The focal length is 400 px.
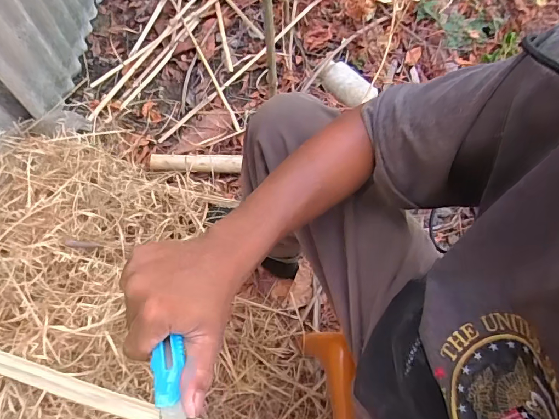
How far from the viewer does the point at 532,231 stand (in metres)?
0.29

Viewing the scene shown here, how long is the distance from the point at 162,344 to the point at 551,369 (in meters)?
0.28

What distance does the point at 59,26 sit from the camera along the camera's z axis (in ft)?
3.27

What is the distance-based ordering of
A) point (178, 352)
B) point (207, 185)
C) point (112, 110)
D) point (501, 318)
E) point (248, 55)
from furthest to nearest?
1. point (248, 55)
2. point (112, 110)
3. point (207, 185)
4. point (501, 318)
5. point (178, 352)

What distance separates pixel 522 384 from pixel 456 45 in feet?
3.51

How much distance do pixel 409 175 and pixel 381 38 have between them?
37.21 inches

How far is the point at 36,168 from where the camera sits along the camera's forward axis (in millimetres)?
802

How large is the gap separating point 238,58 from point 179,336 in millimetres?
1005

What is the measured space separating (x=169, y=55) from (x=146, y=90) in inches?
4.90

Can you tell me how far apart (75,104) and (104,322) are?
0.63m

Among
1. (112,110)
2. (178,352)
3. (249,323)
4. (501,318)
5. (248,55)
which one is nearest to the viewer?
(178,352)

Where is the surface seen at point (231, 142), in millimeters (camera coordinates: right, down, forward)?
(-120, -168, 996)

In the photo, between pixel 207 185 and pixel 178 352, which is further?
pixel 207 185

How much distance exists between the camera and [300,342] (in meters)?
0.77

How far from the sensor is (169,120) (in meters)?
1.03

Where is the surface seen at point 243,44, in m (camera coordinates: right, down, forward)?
(-0.105, -0.484, 1.169)

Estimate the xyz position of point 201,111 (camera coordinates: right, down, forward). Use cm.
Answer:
(-20.2, -25.7, 104.1)

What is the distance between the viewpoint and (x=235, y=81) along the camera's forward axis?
1102 mm

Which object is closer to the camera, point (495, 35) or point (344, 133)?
point (344, 133)

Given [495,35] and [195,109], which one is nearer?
[195,109]

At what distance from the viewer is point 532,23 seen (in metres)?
1.21

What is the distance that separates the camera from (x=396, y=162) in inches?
15.48

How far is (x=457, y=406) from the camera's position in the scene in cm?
36.1
